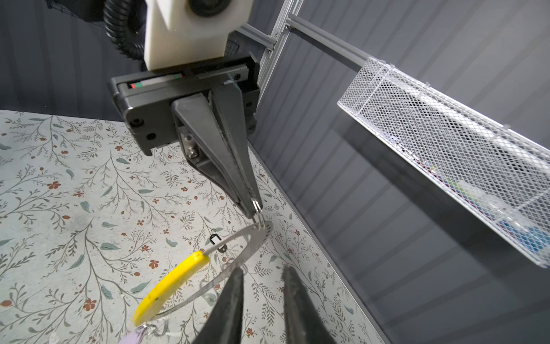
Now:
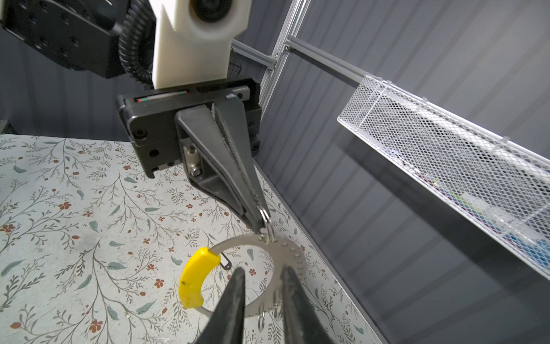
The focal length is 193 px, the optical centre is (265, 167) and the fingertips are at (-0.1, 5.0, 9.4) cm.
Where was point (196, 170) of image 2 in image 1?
[193, 153]
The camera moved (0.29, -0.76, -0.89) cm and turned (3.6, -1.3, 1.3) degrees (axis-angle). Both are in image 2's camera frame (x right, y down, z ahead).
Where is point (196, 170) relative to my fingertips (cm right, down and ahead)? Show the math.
Same point in image 1: (193, 153)
Lens distortion: small, but non-square pixels can throw off triangulation
Depth by eye ~ 15.1 cm
Right of the camera = (x - centre x) * depth / focal length = (196 - 265) * 15.1 / 193 = -5.4 cm
Down from the camera = (y - centre y) * depth / focal length = (170 - 167) * 15.1 / 193 = 0.2 cm
Offset = (right, down, depth) - fingertips = (-5.4, 0.2, 15.1) - (-0.1, 5.0, 9.4) = (-5.3, -4.8, 5.7) cm
Is that point where the fingertips would close? no
